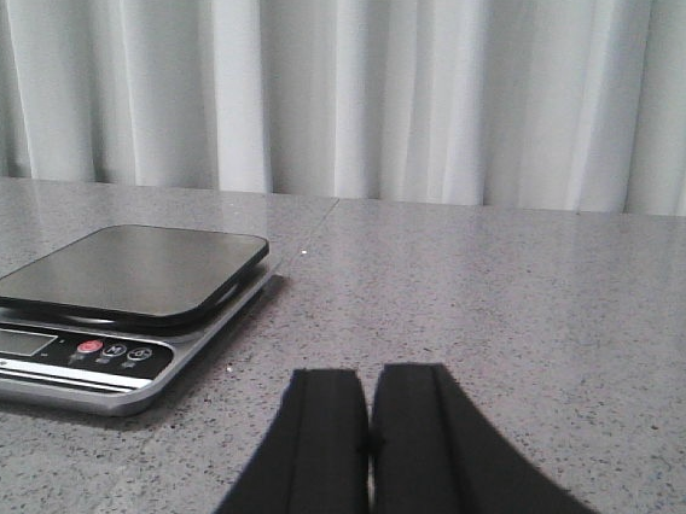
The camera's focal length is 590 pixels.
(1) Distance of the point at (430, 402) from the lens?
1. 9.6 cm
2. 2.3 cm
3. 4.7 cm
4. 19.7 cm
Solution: 1
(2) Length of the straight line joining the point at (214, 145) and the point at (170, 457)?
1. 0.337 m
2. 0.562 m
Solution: 2
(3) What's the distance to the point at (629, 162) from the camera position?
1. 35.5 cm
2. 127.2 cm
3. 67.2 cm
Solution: 3
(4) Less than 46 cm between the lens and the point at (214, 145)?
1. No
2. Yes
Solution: 1
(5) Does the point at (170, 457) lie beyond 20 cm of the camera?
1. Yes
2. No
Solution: 1
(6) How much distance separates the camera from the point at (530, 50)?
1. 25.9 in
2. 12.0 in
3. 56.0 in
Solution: 1
